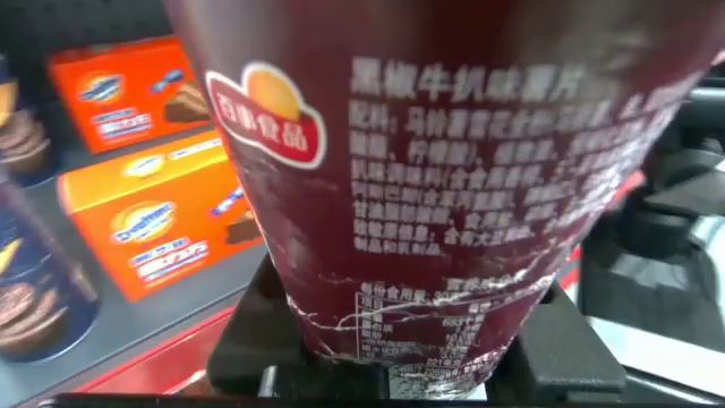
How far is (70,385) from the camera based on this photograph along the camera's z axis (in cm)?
23.1

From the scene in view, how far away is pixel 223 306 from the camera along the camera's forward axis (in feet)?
0.92

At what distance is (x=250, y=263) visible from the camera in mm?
307
